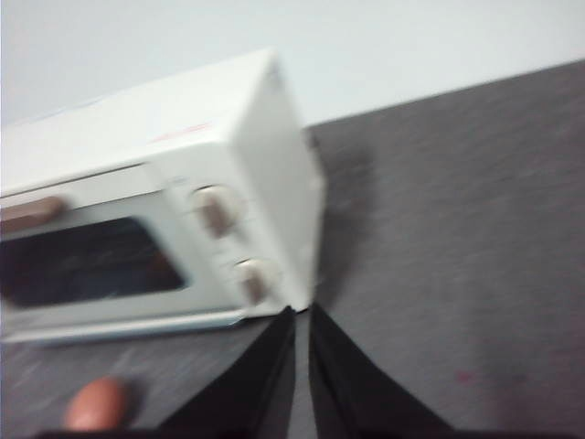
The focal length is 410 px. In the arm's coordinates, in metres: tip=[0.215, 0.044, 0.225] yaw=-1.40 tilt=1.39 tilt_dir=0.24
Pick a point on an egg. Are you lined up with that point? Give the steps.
Egg: at (96, 404)
Going straight down, the gripper lands: below the picture
Offset right in the picture ~ -0.240 m
Offset up in the picture ~ 0.123 m
Picture right, in the arm's axes = (cos(yaw), sin(yaw)) = (cos(-1.40), sin(-1.40)) = (0.170, -0.985)
Picture up, in the arm's axes = (-sin(yaw), cos(yaw)) = (0.985, 0.170)
Move = offset right * picture right + offset up * picture up = -0.240 * (0.170, -0.985) + 0.123 * (0.985, 0.170) = (0.080, 0.257) m
New position = tip + move = (0.215, 0.044) + (0.080, 0.257) = (0.295, 0.301) m
Distance to move = sqrt(0.080**2 + 0.257**2) = 0.269 m
Lined up (within 0.02 m)? 0.269 >= 0.02, so no
